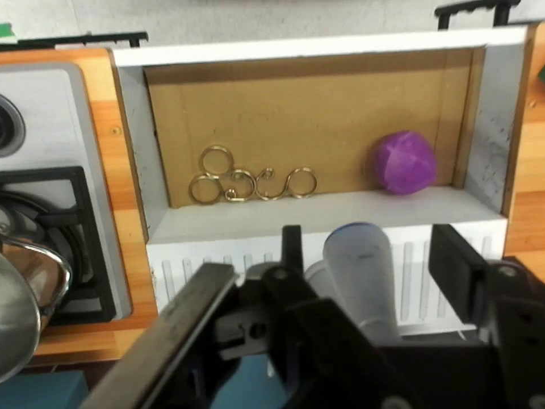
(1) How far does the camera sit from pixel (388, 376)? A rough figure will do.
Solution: 7 centimetres
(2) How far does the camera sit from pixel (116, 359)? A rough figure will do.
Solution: 41 centimetres
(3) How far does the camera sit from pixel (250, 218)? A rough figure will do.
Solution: 42 centimetres
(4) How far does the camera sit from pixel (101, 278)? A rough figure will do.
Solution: 36 centimetres
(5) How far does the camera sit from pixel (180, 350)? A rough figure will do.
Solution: 9 centimetres
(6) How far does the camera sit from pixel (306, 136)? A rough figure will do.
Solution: 45 centimetres
